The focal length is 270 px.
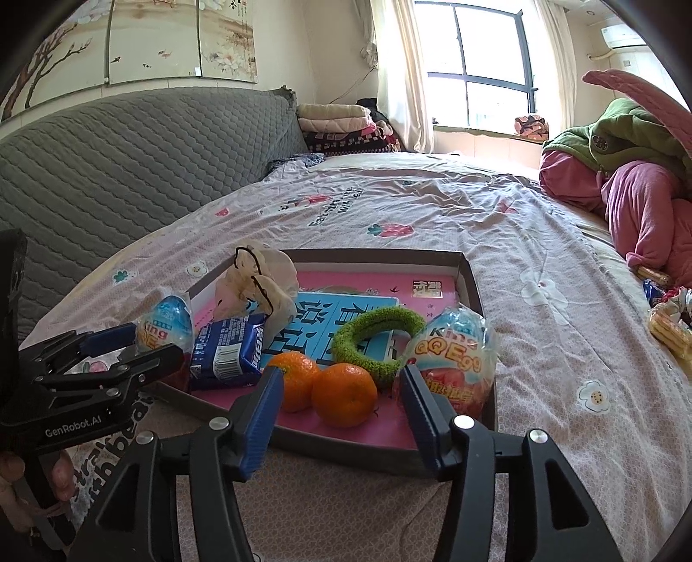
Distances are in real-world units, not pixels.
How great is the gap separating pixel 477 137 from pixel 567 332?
109.32 inches

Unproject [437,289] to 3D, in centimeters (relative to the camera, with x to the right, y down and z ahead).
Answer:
(9.7, -1.4, 26.3)

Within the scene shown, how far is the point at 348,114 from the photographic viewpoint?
4.981 ft

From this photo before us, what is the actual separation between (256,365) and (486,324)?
0.154 m

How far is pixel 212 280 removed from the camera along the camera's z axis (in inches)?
12.38

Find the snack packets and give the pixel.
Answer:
(667, 328)

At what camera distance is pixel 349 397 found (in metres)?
0.138

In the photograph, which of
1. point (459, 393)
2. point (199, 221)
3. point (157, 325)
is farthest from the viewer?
point (199, 221)

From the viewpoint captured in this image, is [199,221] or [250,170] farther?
[250,170]

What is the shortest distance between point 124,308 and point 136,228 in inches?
19.13

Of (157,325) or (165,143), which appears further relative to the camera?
(165,143)

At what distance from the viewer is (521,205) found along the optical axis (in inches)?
18.42

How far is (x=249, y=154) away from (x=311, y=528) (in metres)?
1.389

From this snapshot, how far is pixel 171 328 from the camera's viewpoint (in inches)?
6.43

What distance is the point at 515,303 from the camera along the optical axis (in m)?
0.232

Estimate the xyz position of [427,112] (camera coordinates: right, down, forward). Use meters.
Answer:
(0.796, -1.803, 1.954)

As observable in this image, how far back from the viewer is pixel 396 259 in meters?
0.296

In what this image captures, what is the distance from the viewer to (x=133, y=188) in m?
0.582
